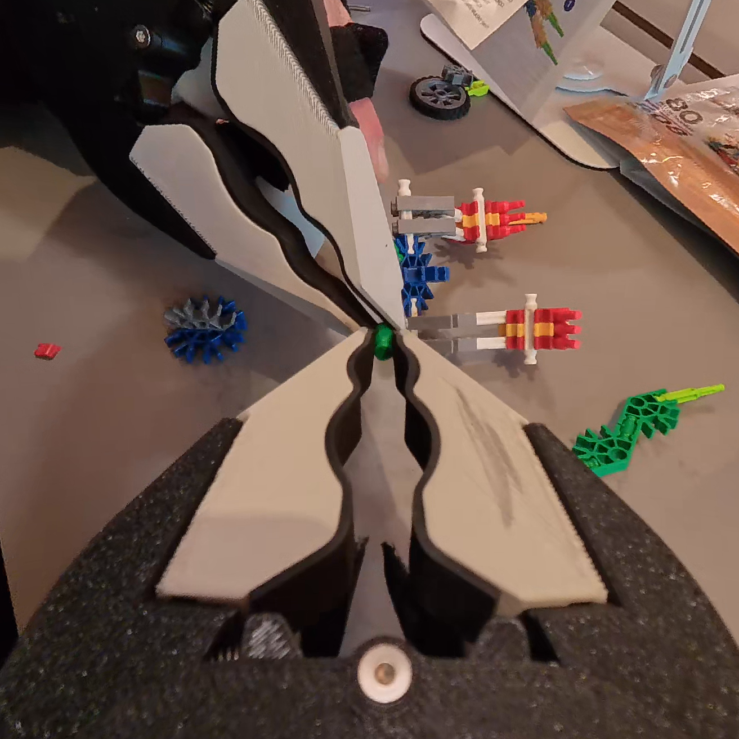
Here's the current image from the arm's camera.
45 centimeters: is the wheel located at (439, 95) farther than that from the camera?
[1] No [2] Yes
[1]

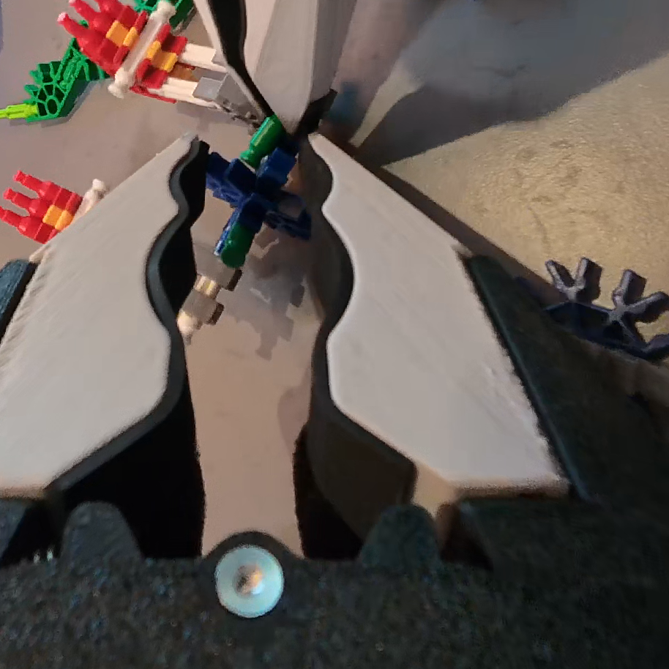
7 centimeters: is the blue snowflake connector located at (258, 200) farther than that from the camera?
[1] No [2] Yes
[2]

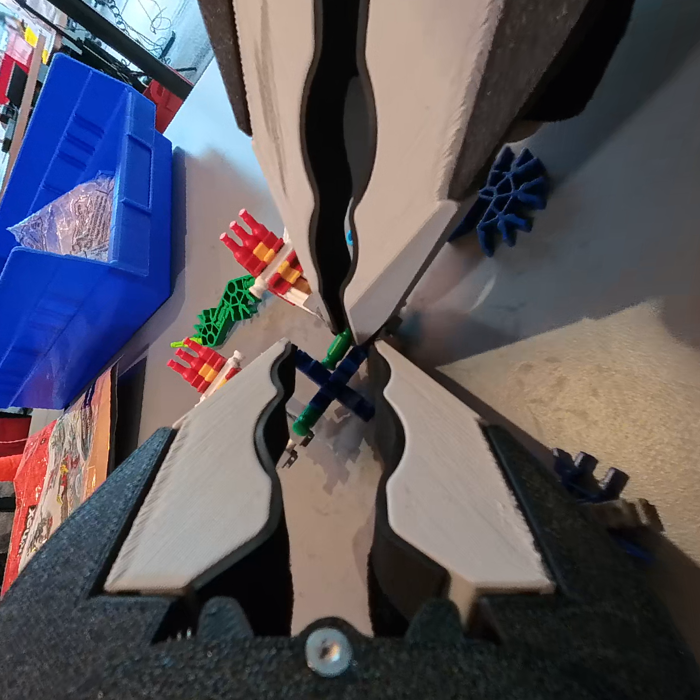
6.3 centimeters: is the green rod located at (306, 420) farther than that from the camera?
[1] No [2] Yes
[2]

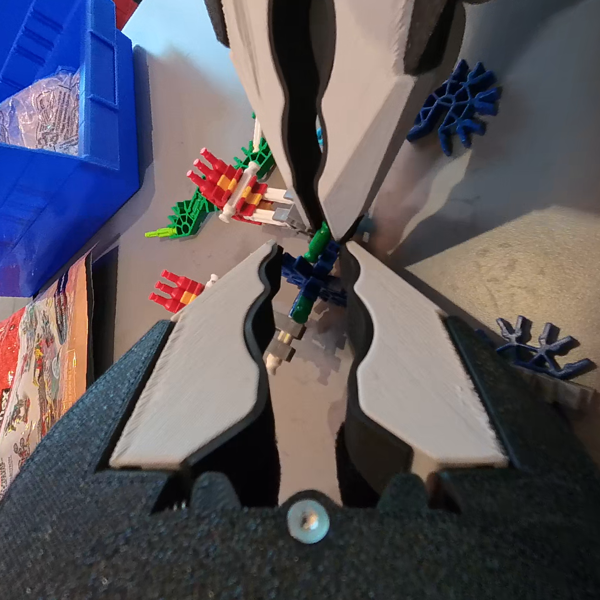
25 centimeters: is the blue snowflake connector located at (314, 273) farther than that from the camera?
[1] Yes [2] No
[2]

